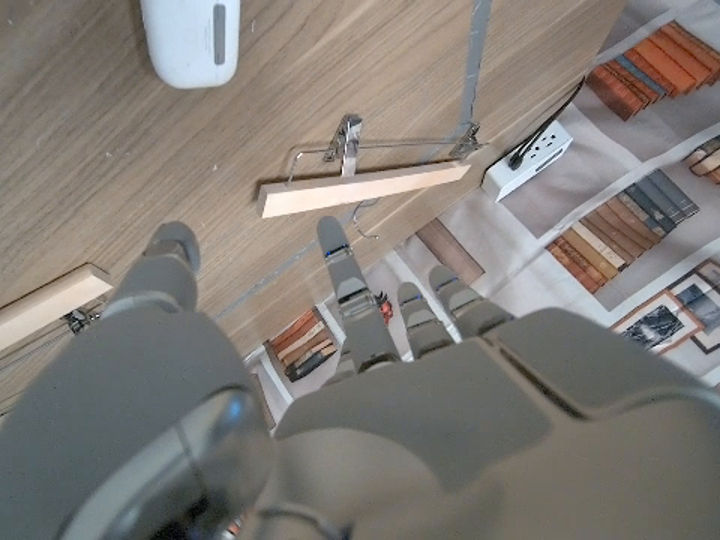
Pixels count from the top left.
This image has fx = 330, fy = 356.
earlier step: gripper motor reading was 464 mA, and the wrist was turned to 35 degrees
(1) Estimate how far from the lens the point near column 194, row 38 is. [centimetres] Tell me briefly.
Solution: Approximately 15.3 centimetres.
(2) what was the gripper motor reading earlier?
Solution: 464 mA
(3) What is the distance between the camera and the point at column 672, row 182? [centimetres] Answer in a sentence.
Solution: The point at column 672, row 182 sits about 60.7 centimetres away.
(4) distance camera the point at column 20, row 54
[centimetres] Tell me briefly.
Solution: Depth: 13.5 centimetres.
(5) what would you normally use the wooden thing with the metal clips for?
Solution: hanging up clothes
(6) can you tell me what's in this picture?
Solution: a grey robot hand reaches over a wood-look table with wooden clip hangers on it, next to a white power strip and a cloth printed with books and framed pictures.
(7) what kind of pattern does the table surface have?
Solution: it has a wood grain pattern with streaky brown lines.
